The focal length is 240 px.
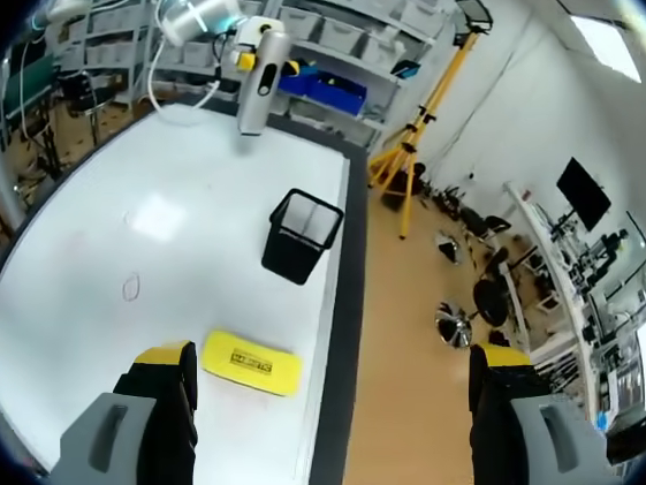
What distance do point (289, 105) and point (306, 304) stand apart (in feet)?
6.61

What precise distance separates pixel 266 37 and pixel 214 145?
0.946ft

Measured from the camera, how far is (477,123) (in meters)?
1.91

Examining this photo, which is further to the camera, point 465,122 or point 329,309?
point 465,122

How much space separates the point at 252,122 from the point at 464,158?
102.48 inches

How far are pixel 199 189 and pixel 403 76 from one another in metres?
1.75

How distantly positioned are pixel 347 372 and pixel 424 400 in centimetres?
114.0

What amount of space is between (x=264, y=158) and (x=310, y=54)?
183.7 cm

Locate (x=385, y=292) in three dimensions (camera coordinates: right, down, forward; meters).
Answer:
(0.378, 0.303, 1.429)

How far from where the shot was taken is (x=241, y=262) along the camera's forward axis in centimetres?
33.5

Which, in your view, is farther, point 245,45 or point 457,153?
point 457,153

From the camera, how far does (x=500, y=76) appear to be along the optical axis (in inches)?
58.03

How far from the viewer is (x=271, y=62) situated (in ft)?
0.93

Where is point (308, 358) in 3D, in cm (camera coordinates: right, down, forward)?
(-2.0, 14.7, 28.3)

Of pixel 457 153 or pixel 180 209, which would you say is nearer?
pixel 180 209

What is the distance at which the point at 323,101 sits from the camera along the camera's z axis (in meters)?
1.58

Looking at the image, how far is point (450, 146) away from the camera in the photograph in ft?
7.12

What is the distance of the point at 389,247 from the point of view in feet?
5.58

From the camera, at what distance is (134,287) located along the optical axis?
0.808 feet

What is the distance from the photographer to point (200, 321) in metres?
0.26

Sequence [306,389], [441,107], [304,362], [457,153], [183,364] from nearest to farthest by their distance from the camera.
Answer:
1. [183,364]
2. [306,389]
3. [304,362]
4. [441,107]
5. [457,153]

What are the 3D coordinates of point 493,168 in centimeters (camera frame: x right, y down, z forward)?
(196.6, -85.9, 221.6)

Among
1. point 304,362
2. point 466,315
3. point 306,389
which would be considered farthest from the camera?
point 466,315
